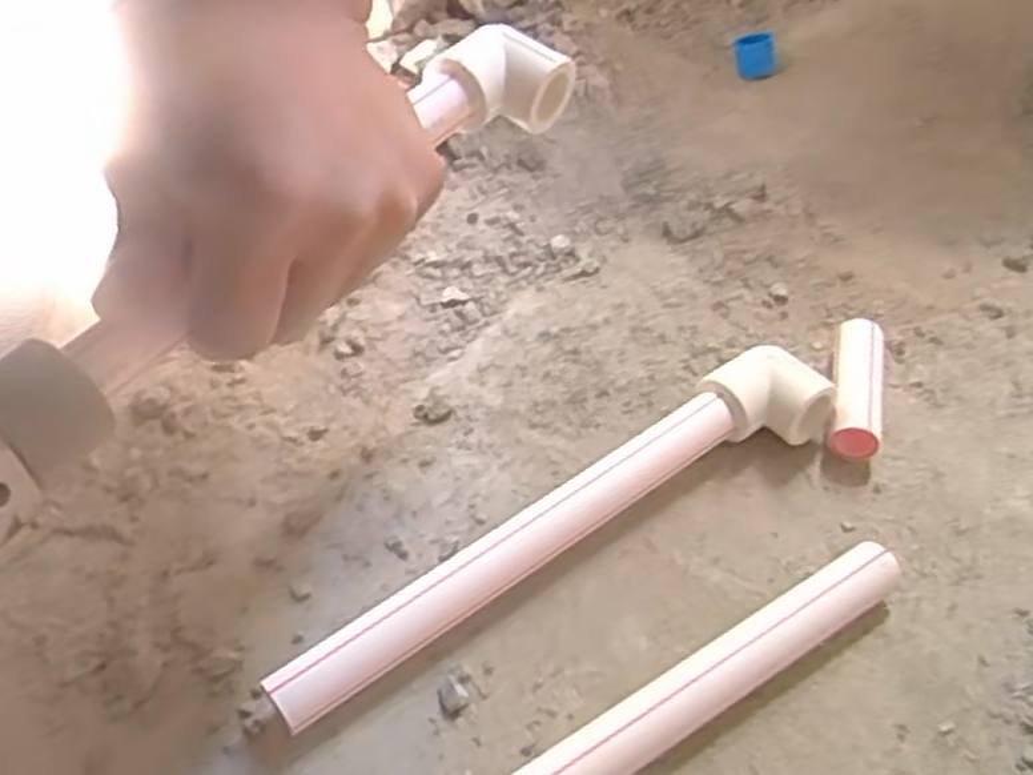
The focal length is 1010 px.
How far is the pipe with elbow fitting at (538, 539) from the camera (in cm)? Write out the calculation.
Opposite edges: (261, 690), (821, 374)
Real size ~ 23.8 cm
Apparent size = sqrt((821 - 261)**2 + (690 - 374)**2) = 643 px
Distance from the camera = focal length * real size / apparent size = 1010 * 23.8 / 643 = 37.4 cm
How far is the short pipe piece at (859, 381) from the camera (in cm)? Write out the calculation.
Opposite edges: (861, 318), (852, 461)
Real size ~ 6.1 cm
Apparent size = sqrt((861 - 852)**2 + (461 - 318)**2) = 143 px
Distance from the camera = focal length * real size / apparent size = 1010 * 6.1 / 143 = 43.1 cm
